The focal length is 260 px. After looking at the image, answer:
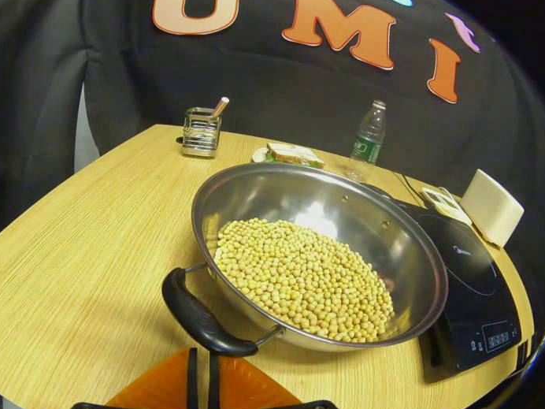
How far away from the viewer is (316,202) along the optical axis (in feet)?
1.148

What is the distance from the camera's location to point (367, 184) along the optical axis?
0.599 metres

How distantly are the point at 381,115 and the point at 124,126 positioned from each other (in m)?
0.793

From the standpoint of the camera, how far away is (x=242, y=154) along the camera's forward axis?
0.578 meters

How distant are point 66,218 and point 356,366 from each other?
375mm

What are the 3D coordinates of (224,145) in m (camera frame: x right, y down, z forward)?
(-0.114, -0.169, 0.607)

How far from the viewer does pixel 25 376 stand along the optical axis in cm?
6.9

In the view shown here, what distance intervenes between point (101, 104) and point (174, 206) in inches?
25.50

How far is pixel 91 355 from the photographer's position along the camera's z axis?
11.6cm

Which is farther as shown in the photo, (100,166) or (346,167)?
(346,167)

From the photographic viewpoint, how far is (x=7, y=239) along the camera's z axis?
16.5cm

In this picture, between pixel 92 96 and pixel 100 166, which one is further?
pixel 92 96

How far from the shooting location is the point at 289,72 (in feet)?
2.239

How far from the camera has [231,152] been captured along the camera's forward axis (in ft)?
1.872

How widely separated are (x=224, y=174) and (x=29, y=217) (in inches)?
10.46

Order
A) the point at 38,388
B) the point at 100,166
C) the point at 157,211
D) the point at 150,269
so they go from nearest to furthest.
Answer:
the point at 38,388 < the point at 150,269 < the point at 157,211 < the point at 100,166

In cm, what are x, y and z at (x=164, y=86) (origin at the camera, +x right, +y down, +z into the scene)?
(-31.6, -45.1, 68.5)

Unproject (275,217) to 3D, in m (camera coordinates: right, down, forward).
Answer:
(0.004, 0.018, 0.330)

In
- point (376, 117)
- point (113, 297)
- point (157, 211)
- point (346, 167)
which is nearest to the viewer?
point (113, 297)

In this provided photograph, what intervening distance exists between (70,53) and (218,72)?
482 millimetres

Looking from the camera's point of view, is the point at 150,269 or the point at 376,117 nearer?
the point at 150,269

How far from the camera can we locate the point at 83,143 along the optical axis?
63.9 cm

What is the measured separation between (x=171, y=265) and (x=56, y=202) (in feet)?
0.691
